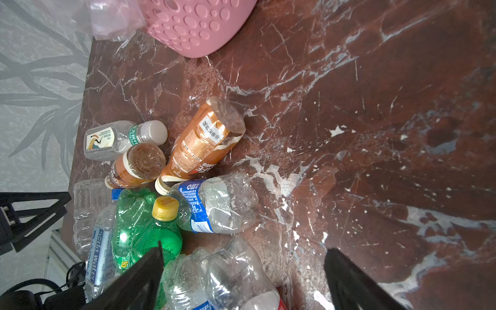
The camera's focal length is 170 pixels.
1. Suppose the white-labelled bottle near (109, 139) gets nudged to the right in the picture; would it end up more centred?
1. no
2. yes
2
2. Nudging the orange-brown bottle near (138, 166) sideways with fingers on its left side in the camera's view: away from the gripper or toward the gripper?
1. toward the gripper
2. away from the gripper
1
